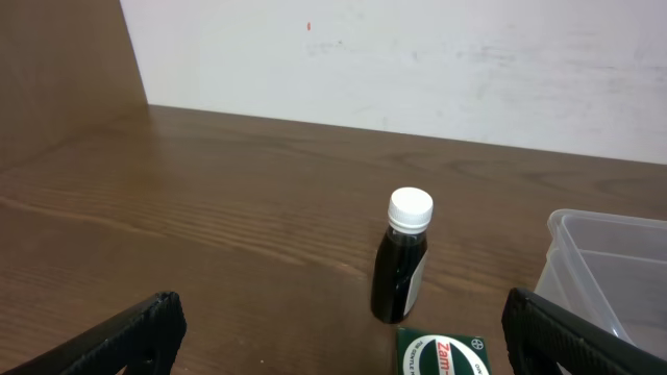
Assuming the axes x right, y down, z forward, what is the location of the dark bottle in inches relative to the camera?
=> 1.8, 1.8, 9.5
